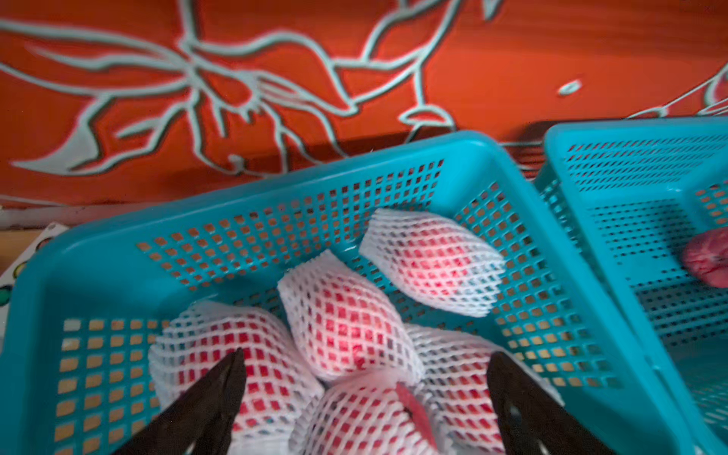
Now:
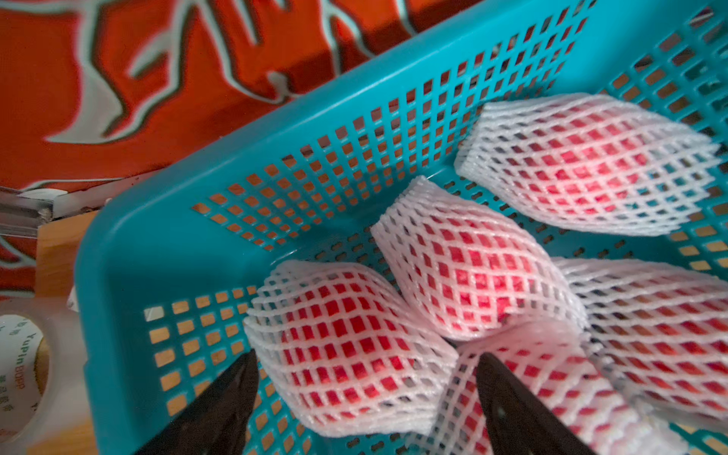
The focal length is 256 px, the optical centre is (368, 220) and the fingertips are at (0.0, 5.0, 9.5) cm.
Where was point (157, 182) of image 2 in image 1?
[115, 222]
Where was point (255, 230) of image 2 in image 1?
[184, 271]
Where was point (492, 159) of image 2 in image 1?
[376, 246]
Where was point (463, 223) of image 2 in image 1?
[340, 287]
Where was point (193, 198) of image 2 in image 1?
[139, 238]
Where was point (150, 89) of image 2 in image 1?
[128, 147]
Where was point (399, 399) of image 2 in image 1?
[264, 418]
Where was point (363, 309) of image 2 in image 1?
[254, 343]
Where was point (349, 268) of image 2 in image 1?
[254, 311]
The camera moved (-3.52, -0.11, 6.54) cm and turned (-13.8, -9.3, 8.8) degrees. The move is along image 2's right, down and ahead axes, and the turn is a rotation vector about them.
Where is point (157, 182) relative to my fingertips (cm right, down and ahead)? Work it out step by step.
In image 1: (115, 222)
Lens distortion: small
Without the rotation = (115, 222) rotated by (13.8, 9.3, -8.8) degrees = (183, 195)
Disparity in x = 183 - 157 = 26 px
Pixels from centre = 183 - 368 = -185 px
Depth = (focal length · move right - pixels from centre · move ahead) / disparity = (256 · (-3.52) - (-185) · 6.54) / 26 = (-901.12 - (-1209.9)) / 26 = 308.78 / 26 = 11.9 cm
Right of the camera = (x - centre x) · depth / focal length = (157 - 368) · 11.9 / 256 = -9.8 cm
Down from the camera = (y - centre y) · depth / focal length = (182 - 220) · 11.9 / 256 = -1.8 cm
From the fingertips = (right, down, depth) - fingertips = (-9.8, -1.8, 11.9) - (0.0, 5.0, 9.5) = (-9.8, -6.8, 2.4) cm
Between the fingers? no
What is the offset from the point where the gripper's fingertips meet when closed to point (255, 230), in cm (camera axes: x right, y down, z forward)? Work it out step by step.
In image 1: (184, 271)
Lens distortion: small
Without the rotation = (184, 271) rotated by (13.8, 9.3, -8.8) degrees = (249, 228)
Disparity in x = 249 - 255 = -6 px, too small to triangulate
Depth by eye ≈ 17.4 cm
Right of the camera = (x - centre x) · depth / focal length = (255 - 368) · 17.4 / 256 = -7.7 cm
Down from the camera = (y - centre y) · depth / focal length = (230 - 220) · 17.4 / 256 = 0.7 cm
From the fingertips = (right, down, depth) - fingertips = (-7.7, 0.7, 17.4) - (0.0, 5.0, 9.5) = (-7.7, -4.3, 7.9) cm
Between the fingers? no
